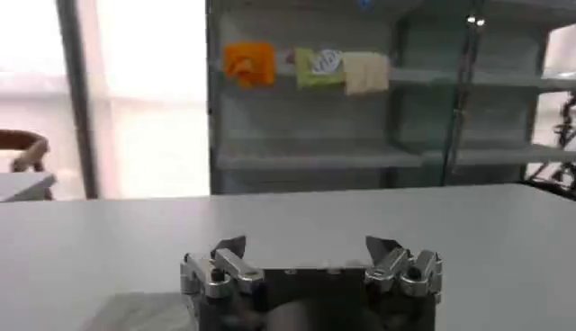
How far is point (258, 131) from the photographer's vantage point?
1.503 metres

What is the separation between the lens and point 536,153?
5.027ft

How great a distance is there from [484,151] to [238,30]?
137.7 centimetres

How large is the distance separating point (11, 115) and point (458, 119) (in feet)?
6.987

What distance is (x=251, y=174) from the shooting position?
4.990 feet

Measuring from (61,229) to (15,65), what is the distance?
5.071 ft

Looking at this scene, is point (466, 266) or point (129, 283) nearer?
point (129, 283)

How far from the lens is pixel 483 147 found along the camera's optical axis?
1.616 m

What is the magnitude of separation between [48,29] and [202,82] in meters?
0.768

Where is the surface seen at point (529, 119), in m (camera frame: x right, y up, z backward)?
(1.500, 0.313, -1.834)

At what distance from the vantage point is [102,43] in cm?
149.1

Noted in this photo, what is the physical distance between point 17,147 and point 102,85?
1.574 ft

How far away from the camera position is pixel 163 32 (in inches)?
58.80

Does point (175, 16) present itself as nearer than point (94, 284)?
No

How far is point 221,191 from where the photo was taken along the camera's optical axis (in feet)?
4.934

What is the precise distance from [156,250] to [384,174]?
1.440m

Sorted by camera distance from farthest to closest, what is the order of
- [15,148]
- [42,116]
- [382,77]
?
[42,116] → [15,148] → [382,77]

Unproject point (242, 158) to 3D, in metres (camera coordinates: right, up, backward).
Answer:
(-0.184, 0.042, -1.180)

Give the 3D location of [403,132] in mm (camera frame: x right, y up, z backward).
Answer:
(615, 197, -1589)

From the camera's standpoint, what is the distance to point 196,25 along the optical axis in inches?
58.84

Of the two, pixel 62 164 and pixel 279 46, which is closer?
pixel 279 46

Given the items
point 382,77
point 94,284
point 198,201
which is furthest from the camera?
point 382,77

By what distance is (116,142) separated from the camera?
5.295ft
